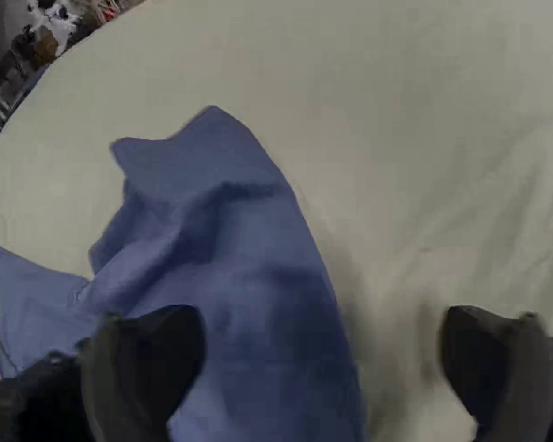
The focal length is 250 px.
### From this vantage point, how far off is the surface at (429,14)? Use inches.
5.6in

### From this vantage point, how far off is the surface at (521,181)? Use inches.
3.7in

### From this vantage point, how far off is the surface at (446,182)? Use inches.
4.5in

### From this vantage point, how far off is the surface at (191,170)? Use inches.
7.8in

### From this vantage point, how far off is the surface at (265,124)? Use inches.
6.4in

### From this vantage point, how far off is the surface at (263,16)? Use inches.
8.2in

### How far is the surface at (420,302) from me, looking through this camera? Use inches.
4.2in

### What's the length of the vector from the surface at (191,170) to the surface at (265,124)? Use inches.
3.0in

